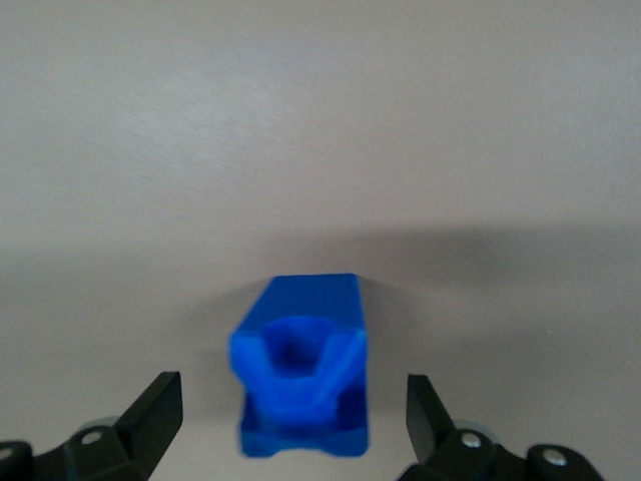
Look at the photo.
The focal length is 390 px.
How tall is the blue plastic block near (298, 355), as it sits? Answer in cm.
Approx. 8.8 centimeters

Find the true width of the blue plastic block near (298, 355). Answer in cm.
Approx. 4.5 centimeters

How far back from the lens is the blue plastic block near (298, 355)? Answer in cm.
Approx. 13.4 centimeters

